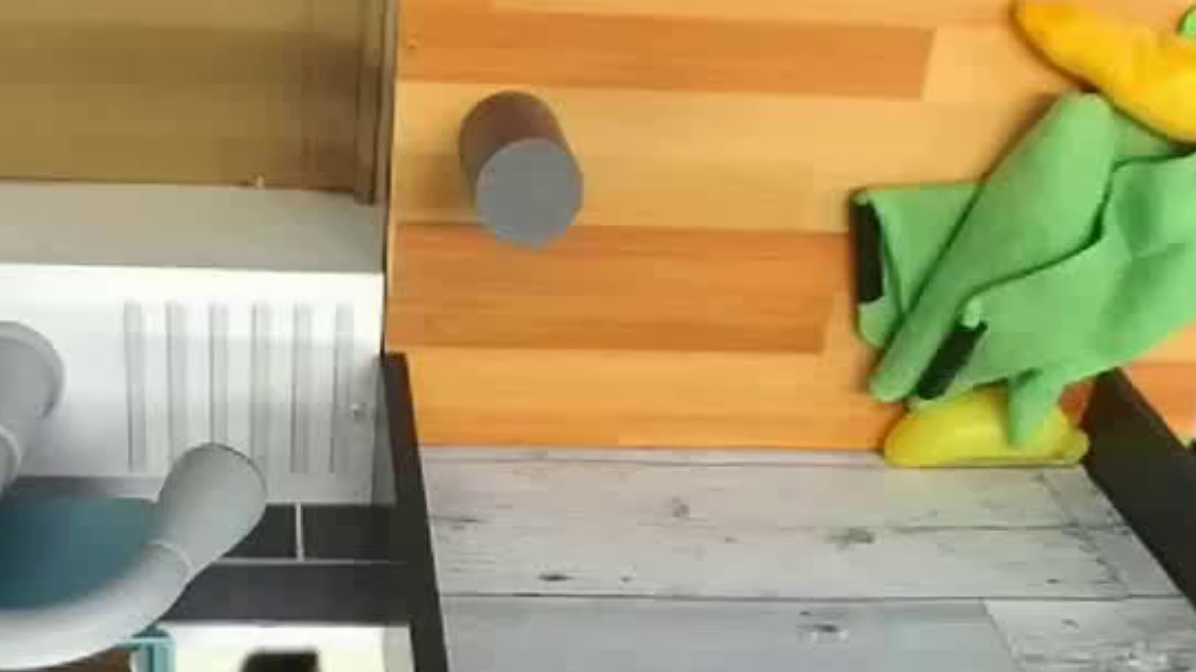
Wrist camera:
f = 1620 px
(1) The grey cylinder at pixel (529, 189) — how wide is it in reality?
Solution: 43 millimeters
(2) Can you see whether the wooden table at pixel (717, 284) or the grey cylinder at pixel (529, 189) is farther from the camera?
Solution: the wooden table
